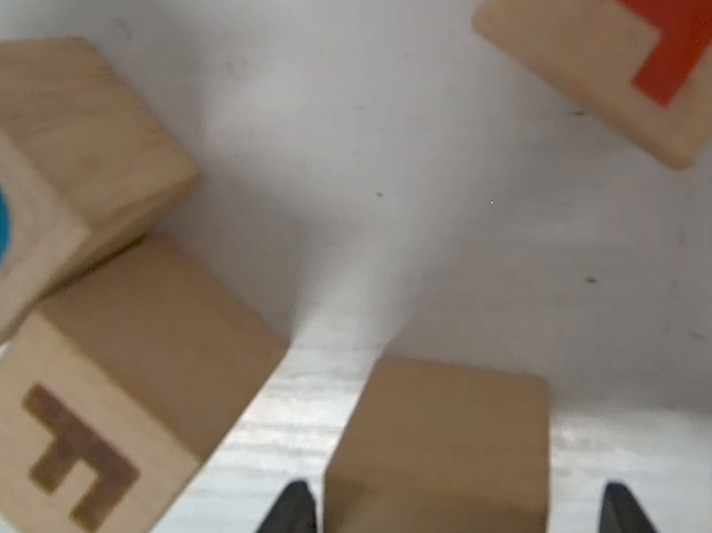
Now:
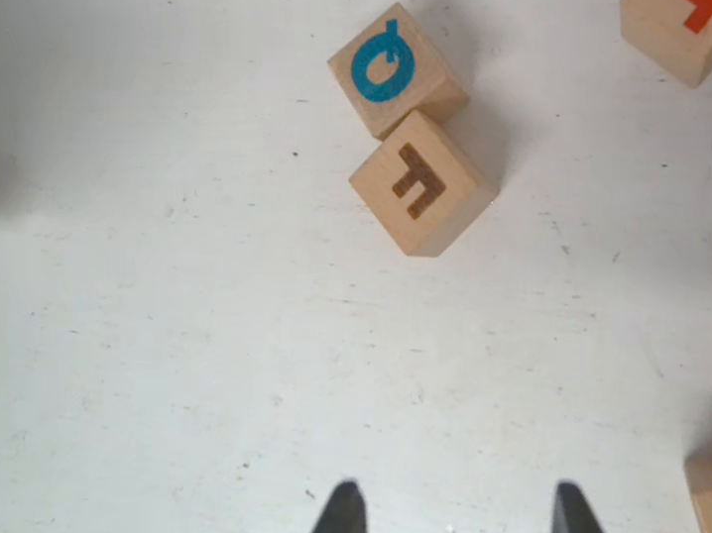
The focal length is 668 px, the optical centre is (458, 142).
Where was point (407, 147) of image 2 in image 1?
[37, 392]
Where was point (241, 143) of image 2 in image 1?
out of view
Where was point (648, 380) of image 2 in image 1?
out of view
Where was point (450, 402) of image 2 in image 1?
out of view
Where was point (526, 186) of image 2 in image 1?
[337, 329]
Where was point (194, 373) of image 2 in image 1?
out of view
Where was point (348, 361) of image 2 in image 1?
out of view
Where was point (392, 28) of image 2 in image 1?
out of view
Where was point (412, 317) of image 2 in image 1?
out of view
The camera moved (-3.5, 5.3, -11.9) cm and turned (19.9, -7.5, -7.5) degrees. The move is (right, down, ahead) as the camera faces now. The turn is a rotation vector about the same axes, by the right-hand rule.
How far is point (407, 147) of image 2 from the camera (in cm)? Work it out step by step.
Same point in image 1: (37, 392)
Lens distortion: small, but non-square pixels can throw off triangulation
Estimated depth ≈ 20.0 cm
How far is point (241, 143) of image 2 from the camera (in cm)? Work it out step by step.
Same point in image 1: out of view, so can't triangulate
Estimated depth ≈ 24.9 cm
